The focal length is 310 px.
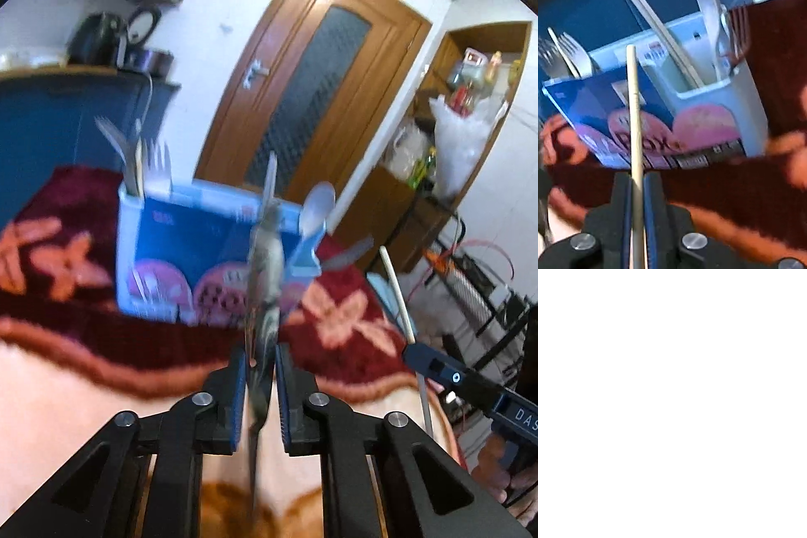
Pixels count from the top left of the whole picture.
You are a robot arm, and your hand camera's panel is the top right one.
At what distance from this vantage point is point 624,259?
0.258 feet

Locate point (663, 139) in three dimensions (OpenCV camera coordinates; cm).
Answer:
(-0.7, 0.4, 26.2)

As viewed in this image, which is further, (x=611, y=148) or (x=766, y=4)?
(x=766, y=4)

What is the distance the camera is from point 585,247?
3.01 inches

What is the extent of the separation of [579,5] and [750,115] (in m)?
0.770

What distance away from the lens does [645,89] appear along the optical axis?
232 millimetres

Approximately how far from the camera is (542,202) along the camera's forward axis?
0.189 m

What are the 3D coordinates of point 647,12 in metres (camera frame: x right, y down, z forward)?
(-0.021, -0.106, 0.256)

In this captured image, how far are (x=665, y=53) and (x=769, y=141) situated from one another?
127mm

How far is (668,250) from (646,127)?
7.18 inches

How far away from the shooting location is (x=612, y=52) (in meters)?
0.302

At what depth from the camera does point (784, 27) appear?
384 millimetres

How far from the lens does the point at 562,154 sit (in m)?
0.437

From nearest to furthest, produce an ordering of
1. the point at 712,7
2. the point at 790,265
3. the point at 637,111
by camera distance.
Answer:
the point at 790,265
the point at 637,111
the point at 712,7

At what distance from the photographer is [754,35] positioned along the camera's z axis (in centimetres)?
40.5

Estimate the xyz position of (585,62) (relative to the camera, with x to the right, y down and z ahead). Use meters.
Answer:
(-0.092, -0.076, 0.317)

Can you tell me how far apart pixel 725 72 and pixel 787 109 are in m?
0.078

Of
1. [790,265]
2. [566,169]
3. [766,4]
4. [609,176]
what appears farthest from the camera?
[766,4]

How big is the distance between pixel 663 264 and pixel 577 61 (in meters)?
0.289

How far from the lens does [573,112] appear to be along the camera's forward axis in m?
0.288

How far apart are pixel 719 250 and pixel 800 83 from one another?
256 millimetres

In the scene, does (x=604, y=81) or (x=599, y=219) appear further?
(x=604, y=81)

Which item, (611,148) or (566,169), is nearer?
(611,148)
